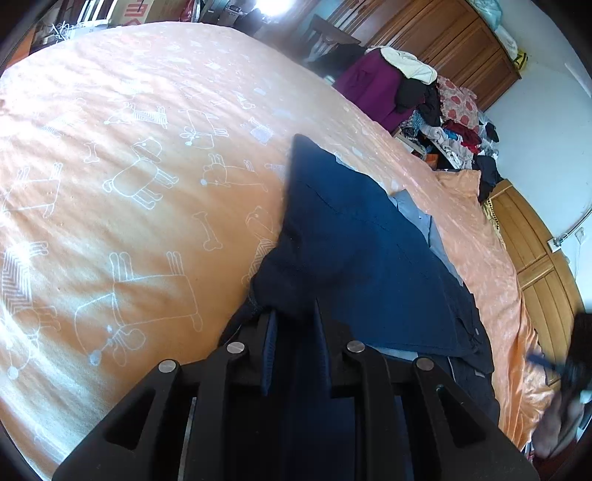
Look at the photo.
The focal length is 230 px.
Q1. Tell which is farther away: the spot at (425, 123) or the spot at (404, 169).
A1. The spot at (425, 123)

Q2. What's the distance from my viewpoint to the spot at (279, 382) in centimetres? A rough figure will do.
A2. Approx. 10 centimetres

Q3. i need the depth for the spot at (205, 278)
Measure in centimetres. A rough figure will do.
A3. Approx. 11 centimetres

